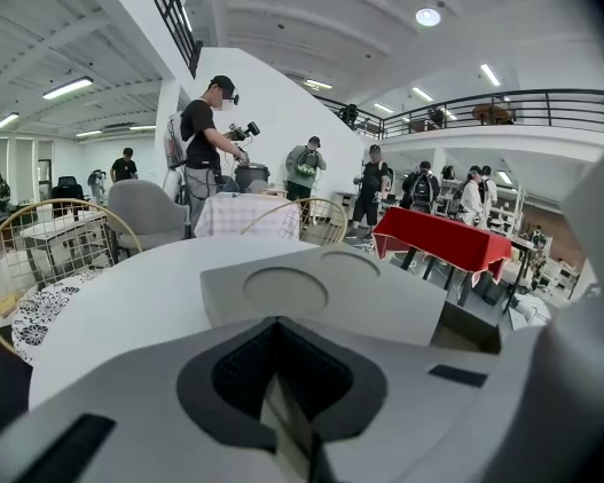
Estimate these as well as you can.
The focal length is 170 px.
Prompt: Work out which of the point at (404, 147) and the box @ (324, 290) is closer to the camera. Don't guess: give "skip" if it isn't shown.
Response: box @ (324, 290)

